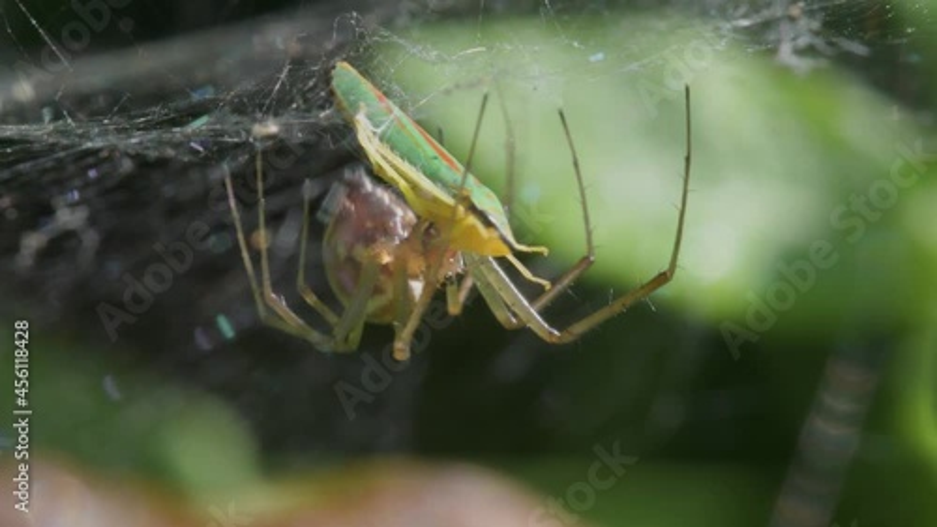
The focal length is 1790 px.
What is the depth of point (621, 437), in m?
0.080
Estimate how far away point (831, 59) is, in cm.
7.5
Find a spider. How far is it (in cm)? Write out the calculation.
Position in the image: (424, 248)
Endpoints: (240, 248), (679, 248)
Apparent size = 679 − 240 = 439 px
Actual size ≈ 1.4 cm
Distance = focal length × actual size / apparent size = 1790 × 1.4 / 439 = 5.7 cm
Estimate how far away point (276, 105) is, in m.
0.064
